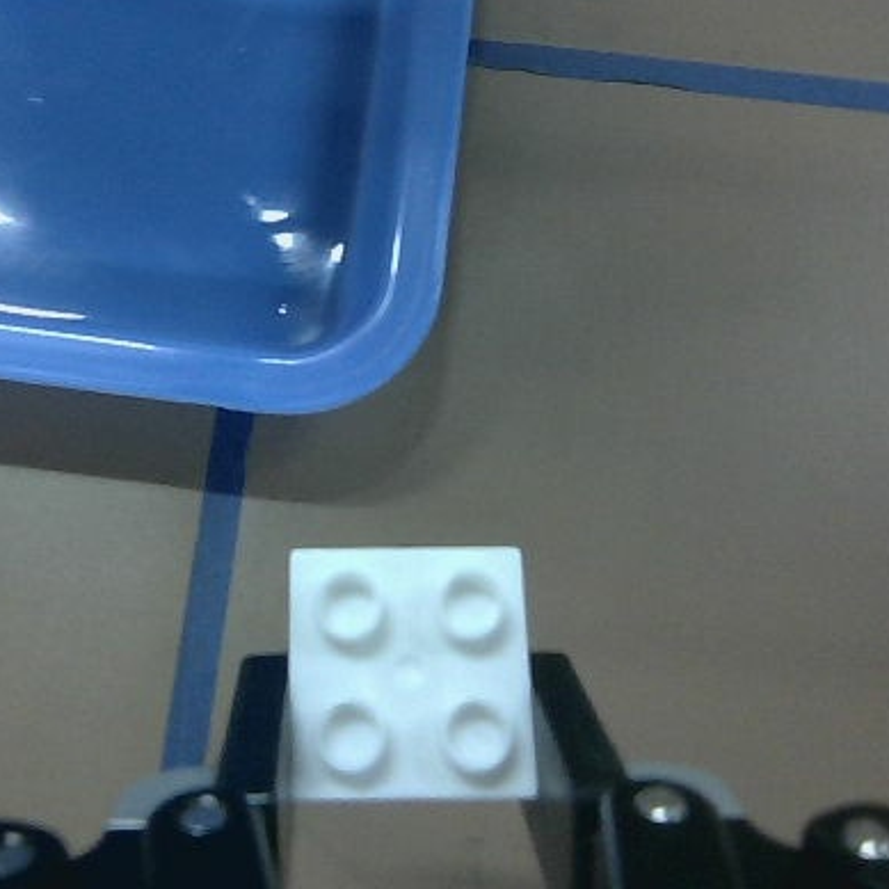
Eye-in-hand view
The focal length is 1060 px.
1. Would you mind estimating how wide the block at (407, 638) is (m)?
0.031 m
